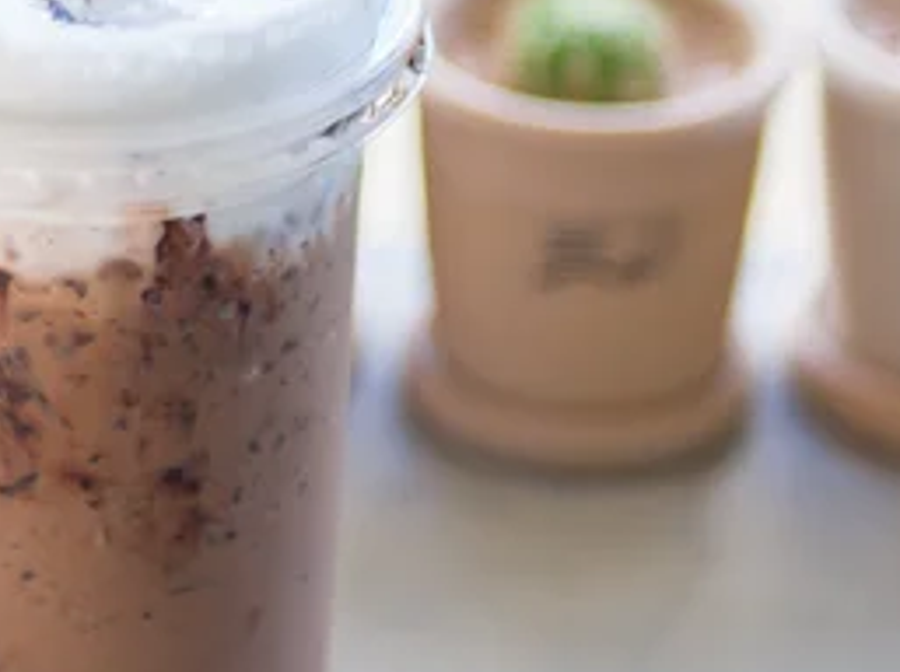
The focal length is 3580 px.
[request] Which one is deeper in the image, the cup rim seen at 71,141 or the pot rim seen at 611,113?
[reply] pot rim
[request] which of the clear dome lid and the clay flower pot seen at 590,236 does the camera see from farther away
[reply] clay flower pot
